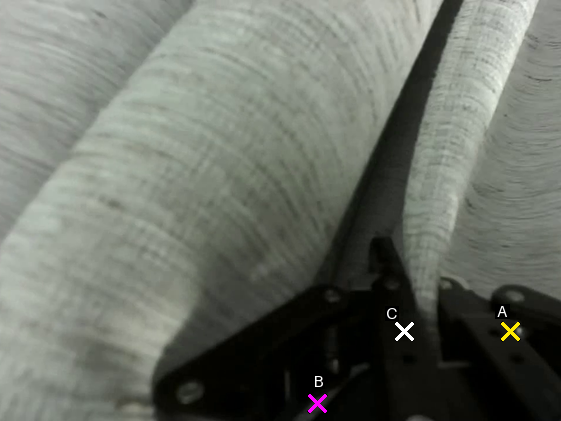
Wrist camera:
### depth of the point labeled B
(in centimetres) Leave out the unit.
11.3

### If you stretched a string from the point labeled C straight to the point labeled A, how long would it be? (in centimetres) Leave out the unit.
2.5

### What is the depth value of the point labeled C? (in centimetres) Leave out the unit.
9.6

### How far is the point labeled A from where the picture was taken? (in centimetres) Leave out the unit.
9.5

